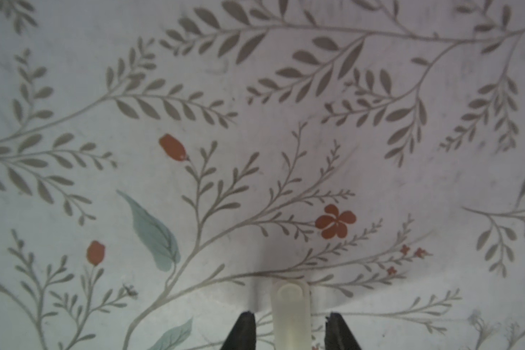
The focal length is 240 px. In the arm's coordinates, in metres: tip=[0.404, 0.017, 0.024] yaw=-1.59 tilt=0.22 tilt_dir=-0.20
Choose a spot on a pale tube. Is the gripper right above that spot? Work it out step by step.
Pale tube: at (290, 295)
Spot straight below the gripper: (288, 321)
Gap right in the picture ≈ 0.001 m
Gap up in the picture ≈ 0.011 m
Picture right, in the arm's axes = (cos(yaw), sin(yaw)) = (cos(-1.59), sin(-1.59)) = (-0.019, -1.000)
Picture up, in the arm's axes = (-sin(yaw), cos(yaw)) = (1.000, -0.019)
Move = gap right × picture right + gap up × picture up = 0.001 × (-0.019, -1.000) + 0.011 × (1.000, -0.019) = (0.011, -0.001) m
New position = tip + move = (0.404, 0.017) + (0.011, -0.001) = (0.415, 0.016) m
Distance to move = √(0.011² + (-0.001)²) = 0.011 m
Lined up (within 0.02 m)? 0.011 < 0.02, so yes
